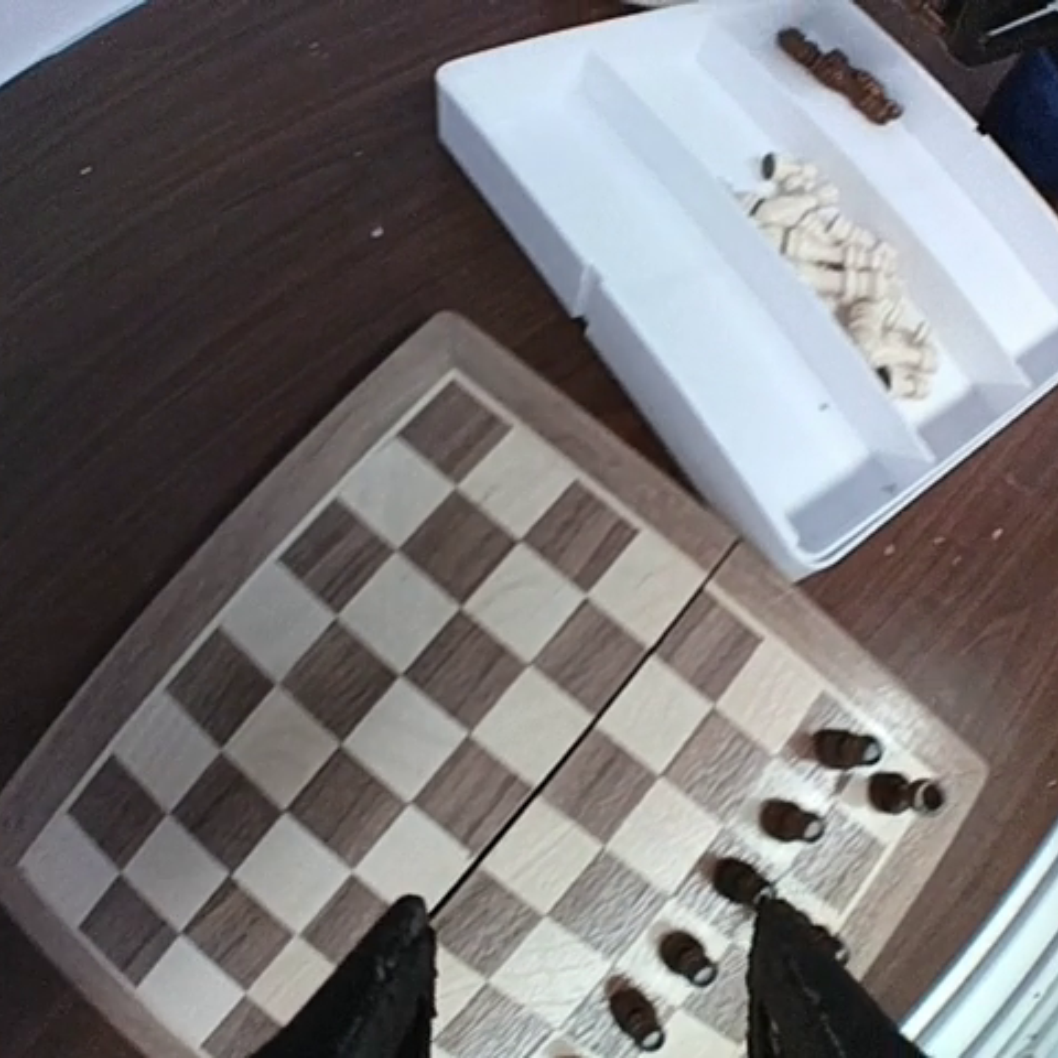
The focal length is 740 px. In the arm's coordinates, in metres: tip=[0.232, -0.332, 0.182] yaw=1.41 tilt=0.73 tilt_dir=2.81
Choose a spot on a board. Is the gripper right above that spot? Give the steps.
Board: pixel (466, 655)
Going straight down, the gripper lands at: (527, 837)
Offset right in the image ~ -0.021 m
Offset up in the image ~ 0.059 m
Image right, in the arm's axes = (cos(yaw), sin(yaw)) = (cos(1.41), sin(1.41)) = (0.160, 0.987)
Image up, in the arm's axes = (-sin(yaw), cos(yaw)) = (-0.987, 0.160)
Move = offset right * image right + offset up * image up = -0.021 * (0.160, 0.987) + 0.059 * (-0.987, 0.160) = (-0.062, -0.011) m
New position = tip + move = (0.232, -0.332) + (-0.062, -0.011) = (0.170, -0.343) m
Distance to move = sqrt((-0.062)**2 + (-0.011)**2) = 0.063 m
Lined up (within 0.02 m)? 0.063 >= 0.02, so no
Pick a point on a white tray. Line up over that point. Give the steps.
White tray: pixel (607, 137)
Going straight down, the gripper lands at: (527, 837)
Offset right in the image ~ 0.030 m
Offset up in the image ~ 0.318 m
Image right, in the arm's axes = (cos(yaw), sin(yaw)) = (cos(1.41), sin(1.41)) = (0.160, 0.987)
Image up, in the arm's axes = (-sin(yaw), cos(yaw)) = (-0.987, 0.160)
Move = offset right * image right + offset up * image up = 0.030 * (0.160, 0.987) + 0.318 * (-0.987, 0.160) = (-0.309, 0.080) m
New position = tip + move = (0.232, -0.332) + (-0.309, 0.080) = (-0.077, -0.252) m
Distance to move = sqrt((-0.309)**2 + 0.080**2) = 0.319 m
Lined up already (within 0.02 m)? 0.319 >= 0.02, so no
